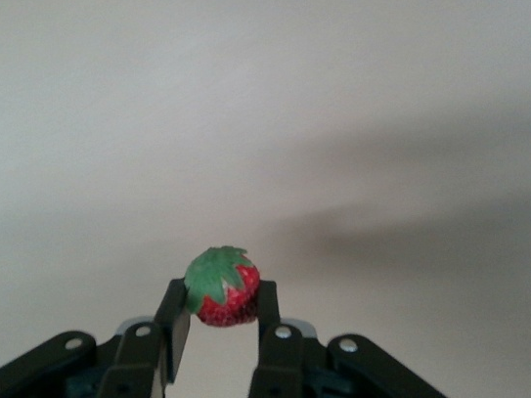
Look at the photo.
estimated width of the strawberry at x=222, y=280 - 1.1 in
